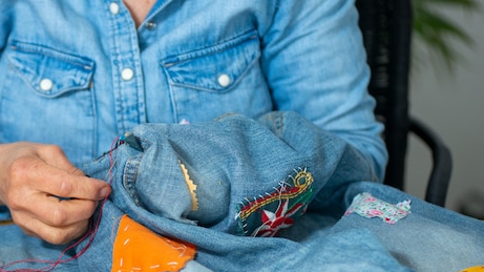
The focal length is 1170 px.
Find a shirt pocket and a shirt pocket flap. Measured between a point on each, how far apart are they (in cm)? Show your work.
Shirt pocket: at (49, 99), depth: about 137.3 cm
Shirt pocket flap: at (214, 64), depth: about 139.5 cm
Gap in the image plane: about 19.9 cm
Depth gap = 139.5 - 137.3 = 2.2 cm
Total distance = sqrt(gap in the image plane^2 + depth gap^2) = sqrt(19.9^2 + 2.2^2) = 20.0 cm
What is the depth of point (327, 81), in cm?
141.1
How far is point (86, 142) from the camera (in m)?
1.382
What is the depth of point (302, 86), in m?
1.419
